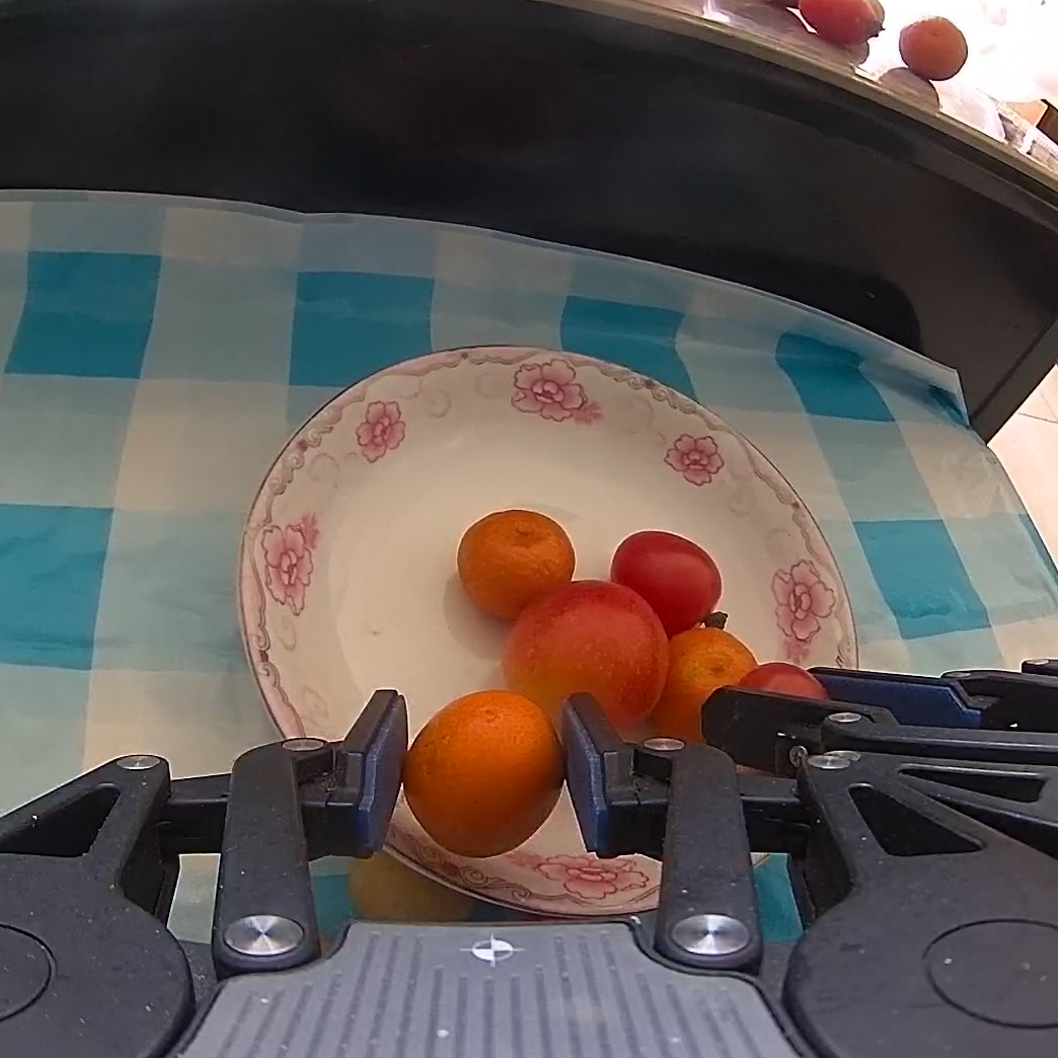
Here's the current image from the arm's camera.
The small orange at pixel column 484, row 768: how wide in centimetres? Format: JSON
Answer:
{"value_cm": 3.2}
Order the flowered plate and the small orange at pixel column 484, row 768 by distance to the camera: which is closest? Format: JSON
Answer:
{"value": "small orange"}
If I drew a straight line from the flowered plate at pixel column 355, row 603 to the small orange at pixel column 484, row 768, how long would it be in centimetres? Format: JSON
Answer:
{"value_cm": 9.5}
